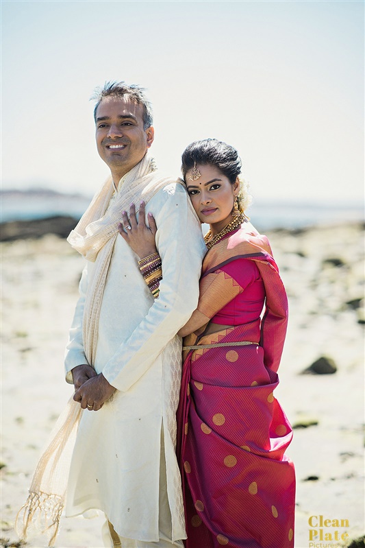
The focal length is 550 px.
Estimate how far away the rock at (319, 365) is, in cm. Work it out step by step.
Edges: (302, 371), (336, 371)
Actual size: about 37.9 cm
Size in the image = 336 - 302 = 34 px
Distance = focal length * actual size / size in the image = 550 * 37.9 / 34 = 613.1 cm
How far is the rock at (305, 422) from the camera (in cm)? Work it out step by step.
Edges: (292, 425), (319, 422)
Actual size: about 23.3 cm
Size in the image = sqrt((319 - 292)^2 + (425 - 422)^2) = 27 px
Distance = focal length * actual size / size in the image = 550 * 23.3 / 27 = 474.6 cm
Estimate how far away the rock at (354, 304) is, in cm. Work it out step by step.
Edges: (345, 304), (363, 298)
Actual size: about 28.5 cm
Size in the image = sqrt((363 - 345)^2 + (304 - 298)^2) = 19 px
Distance = focal length * actual size / size in the image = 550 * 28.5 / 19 = 825.0 cm
